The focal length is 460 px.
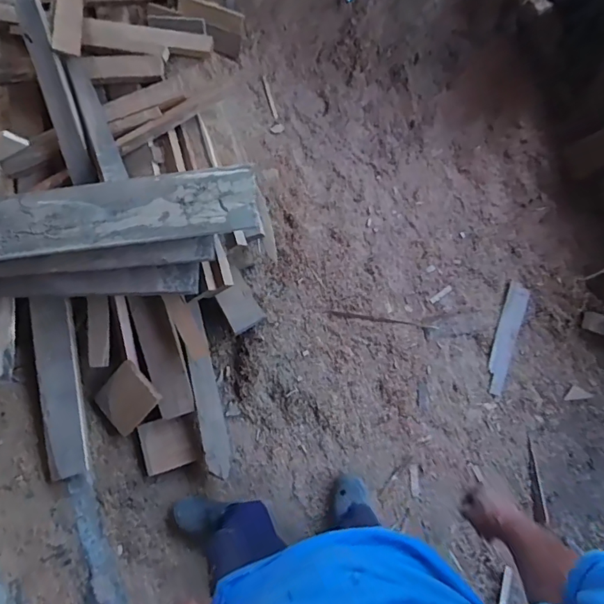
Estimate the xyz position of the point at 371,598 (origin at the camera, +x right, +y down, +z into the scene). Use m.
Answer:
(0.056, 0.237, 0.366)

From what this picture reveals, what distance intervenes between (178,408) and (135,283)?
397mm

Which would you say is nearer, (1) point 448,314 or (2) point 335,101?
(1) point 448,314

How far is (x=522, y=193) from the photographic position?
1.539 meters

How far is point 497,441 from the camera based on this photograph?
1.419 meters

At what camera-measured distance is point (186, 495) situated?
1.427 m

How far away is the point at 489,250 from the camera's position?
150.4 cm

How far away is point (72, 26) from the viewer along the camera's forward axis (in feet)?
4.721

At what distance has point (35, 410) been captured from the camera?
1369mm

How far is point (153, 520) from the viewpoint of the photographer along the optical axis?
4.606 ft

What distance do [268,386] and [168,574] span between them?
2.053ft

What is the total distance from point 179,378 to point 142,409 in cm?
14.8

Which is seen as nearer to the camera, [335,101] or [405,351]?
[405,351]

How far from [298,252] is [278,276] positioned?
0.334 feet

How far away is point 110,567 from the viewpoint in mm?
1328

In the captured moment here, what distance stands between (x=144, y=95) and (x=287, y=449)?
1177mm

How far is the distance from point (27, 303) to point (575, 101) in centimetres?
198.4

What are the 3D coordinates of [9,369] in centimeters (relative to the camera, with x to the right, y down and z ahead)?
(-85.5, 19.6, 133.5)

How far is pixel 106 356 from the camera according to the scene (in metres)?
1.361

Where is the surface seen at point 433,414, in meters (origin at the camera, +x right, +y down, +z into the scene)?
(0.414, 0.353, 1.435)
